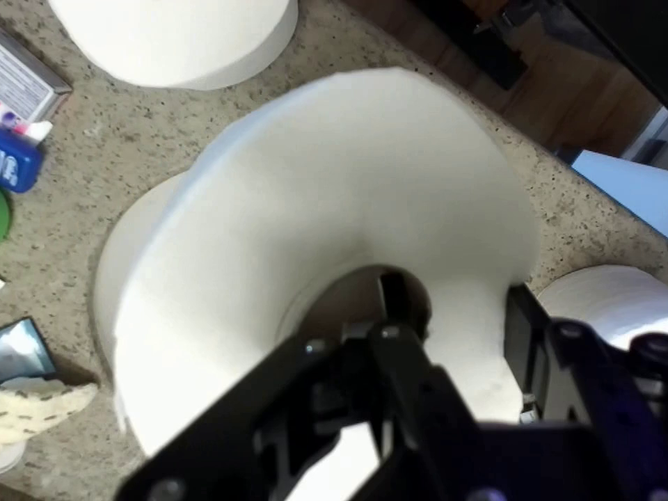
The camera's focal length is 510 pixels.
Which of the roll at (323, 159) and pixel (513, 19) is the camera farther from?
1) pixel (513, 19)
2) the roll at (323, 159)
1
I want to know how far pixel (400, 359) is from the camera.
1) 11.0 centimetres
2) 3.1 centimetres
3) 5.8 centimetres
1
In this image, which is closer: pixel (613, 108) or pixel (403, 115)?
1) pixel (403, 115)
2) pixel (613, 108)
1
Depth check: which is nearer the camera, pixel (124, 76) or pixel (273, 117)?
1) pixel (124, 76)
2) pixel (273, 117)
2
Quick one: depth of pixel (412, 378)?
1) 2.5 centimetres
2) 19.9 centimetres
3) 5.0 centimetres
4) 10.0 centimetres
4
